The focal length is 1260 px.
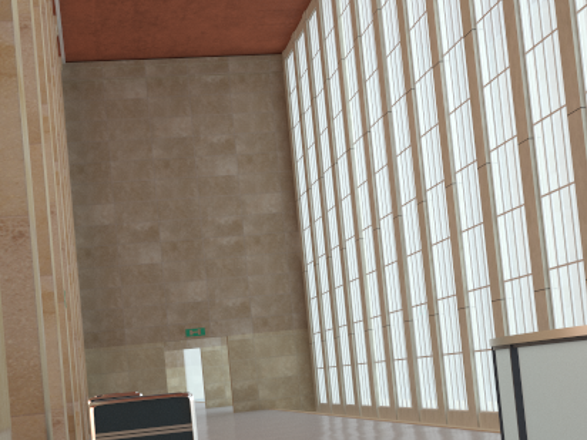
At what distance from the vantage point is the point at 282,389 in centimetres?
6101

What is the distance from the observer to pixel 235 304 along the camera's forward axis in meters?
61.2

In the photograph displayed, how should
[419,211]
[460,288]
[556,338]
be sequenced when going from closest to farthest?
[556,338] → [460,288] → [419,211]

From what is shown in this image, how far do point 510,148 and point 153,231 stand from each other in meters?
32.9

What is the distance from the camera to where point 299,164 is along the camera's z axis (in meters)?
61.0

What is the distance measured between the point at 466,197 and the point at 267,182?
28.5 meters

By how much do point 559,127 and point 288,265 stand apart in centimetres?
3534

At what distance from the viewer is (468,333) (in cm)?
3471

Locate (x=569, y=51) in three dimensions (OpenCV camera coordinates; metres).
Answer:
(5.74, -3.51, 26.04)

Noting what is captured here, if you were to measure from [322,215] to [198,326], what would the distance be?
9557mm

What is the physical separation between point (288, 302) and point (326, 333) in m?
4.77

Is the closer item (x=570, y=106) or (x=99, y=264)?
(x=570, y=106)

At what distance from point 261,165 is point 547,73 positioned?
3531 centimetres

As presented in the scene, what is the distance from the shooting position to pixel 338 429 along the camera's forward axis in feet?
110

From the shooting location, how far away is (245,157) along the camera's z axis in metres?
62.3

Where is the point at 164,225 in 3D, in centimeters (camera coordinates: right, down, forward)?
(-611, 30, 6123)

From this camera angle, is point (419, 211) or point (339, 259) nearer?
point (419, 211)

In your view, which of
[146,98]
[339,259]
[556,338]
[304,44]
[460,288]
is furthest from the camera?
[146,98]

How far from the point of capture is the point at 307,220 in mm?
60121

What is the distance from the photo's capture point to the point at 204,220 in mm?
61542

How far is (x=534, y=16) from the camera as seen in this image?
2830 cm

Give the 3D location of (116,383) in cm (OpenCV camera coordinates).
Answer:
(-826, 771, 5991)

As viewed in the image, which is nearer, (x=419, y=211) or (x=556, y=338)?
(x=556, y=338)
